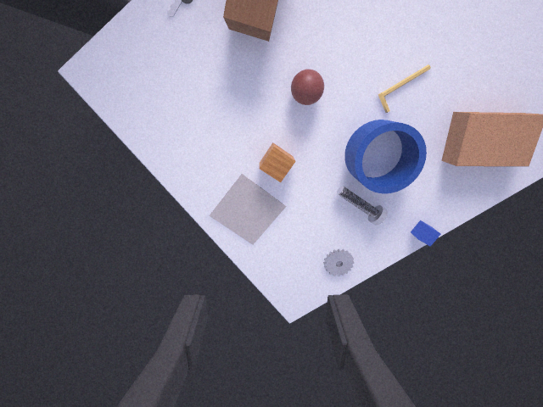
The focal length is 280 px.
The hex key near <399, 86> appears at a camera distance of 37.5 cm.
In this image, the depth of the spot at pixel <271, 264> is roughly 47.7 cm.
From where the picture was taken, the cube near <425, 233> is about 43.7 cm away.
The range from the camera to the spot at pixel <193, 168> is 41.1 cm.
From the hex key near <399, 86> to the bolt near <373, 213> it is 18.1 cm.
The 3D distance between the ball near <307, 86> and the gear near <336, 258> comes to 27.7 cm.
